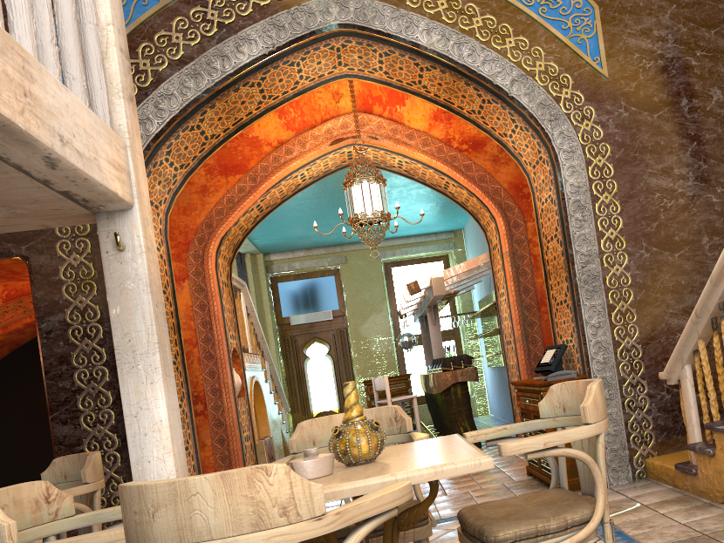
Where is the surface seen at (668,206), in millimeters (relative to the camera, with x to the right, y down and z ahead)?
(2839, -651, 6664)

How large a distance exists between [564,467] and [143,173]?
2.97 m

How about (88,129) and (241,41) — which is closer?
(88,129)

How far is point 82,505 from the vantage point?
460 cm

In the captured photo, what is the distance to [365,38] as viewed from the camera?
705 cm

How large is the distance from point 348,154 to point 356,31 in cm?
370

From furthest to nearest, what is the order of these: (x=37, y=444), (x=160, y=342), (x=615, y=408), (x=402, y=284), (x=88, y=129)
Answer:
(x=402, y=284)
(x=37, y=444)
(x=615, y=408)
(x=160, y=342)
(x=88, y=129)

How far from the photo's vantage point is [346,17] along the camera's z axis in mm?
6833

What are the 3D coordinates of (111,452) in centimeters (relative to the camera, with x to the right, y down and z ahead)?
(-189, 145, 646)

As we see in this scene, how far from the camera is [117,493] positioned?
253 inches

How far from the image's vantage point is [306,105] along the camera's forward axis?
9895 millimetres

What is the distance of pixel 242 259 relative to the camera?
17.2m

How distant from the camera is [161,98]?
6773mm

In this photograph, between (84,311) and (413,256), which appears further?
(413,256)

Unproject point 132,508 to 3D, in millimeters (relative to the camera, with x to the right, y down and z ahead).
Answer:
(-575, 627, 2119)

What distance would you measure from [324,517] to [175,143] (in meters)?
5.60

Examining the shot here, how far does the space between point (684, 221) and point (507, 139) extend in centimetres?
204

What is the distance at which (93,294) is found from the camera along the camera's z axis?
6.63 meters

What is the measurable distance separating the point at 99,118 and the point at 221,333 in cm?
573

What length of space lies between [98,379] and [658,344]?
4718mm

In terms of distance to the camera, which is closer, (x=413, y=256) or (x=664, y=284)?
(x=664, y=284)

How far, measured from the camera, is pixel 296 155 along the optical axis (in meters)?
10.0

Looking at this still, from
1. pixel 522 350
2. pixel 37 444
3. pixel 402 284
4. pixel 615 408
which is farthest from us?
pixel 402 284
